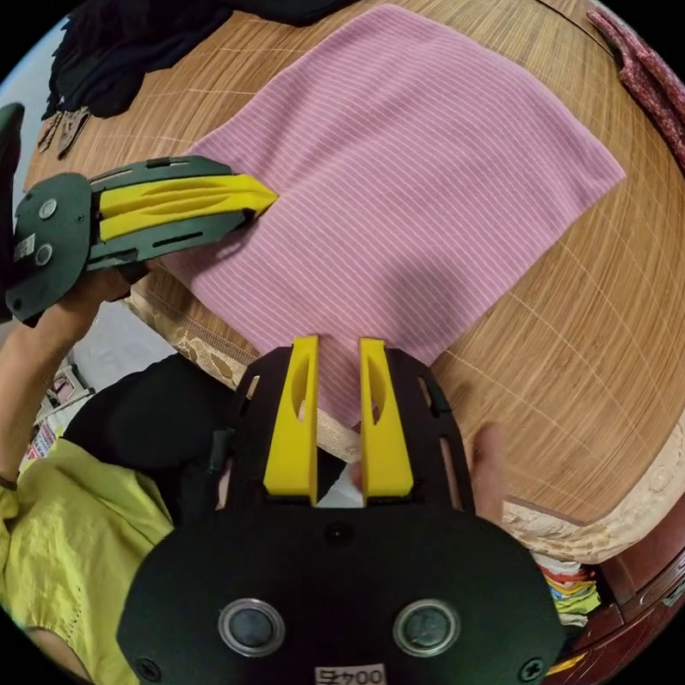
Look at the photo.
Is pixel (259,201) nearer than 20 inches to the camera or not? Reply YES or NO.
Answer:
YES
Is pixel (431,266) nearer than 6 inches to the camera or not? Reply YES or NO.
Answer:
NO
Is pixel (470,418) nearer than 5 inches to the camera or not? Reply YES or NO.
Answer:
NO
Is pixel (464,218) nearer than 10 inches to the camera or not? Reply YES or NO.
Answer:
YES
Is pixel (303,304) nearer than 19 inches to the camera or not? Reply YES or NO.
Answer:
YES
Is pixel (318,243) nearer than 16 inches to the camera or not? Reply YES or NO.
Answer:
YES
